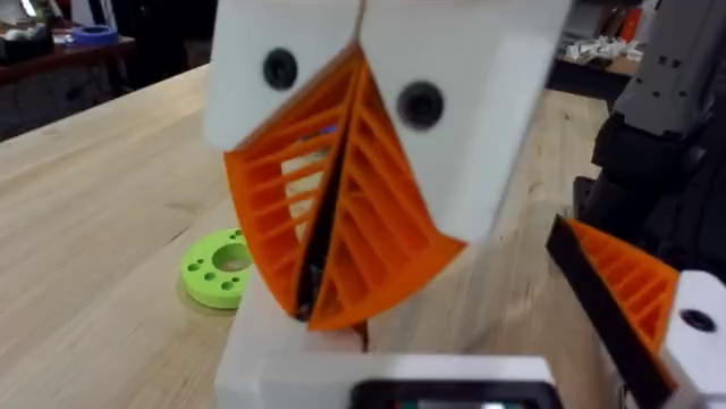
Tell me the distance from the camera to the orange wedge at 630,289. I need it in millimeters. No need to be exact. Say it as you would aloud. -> one hundred sixty-two millimetres
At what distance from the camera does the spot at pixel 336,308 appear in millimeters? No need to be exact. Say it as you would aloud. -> one hundred forty-three millimetres
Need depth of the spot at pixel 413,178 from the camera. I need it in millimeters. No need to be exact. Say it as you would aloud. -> one hundred thirteen millimetres
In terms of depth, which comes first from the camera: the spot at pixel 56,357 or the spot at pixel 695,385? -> the spot at pixel 695,385
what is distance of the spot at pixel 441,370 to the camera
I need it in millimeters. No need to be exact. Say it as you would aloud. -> one hundred one millimetres
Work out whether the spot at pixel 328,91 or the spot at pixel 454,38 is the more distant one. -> the spot at pixel 328,91
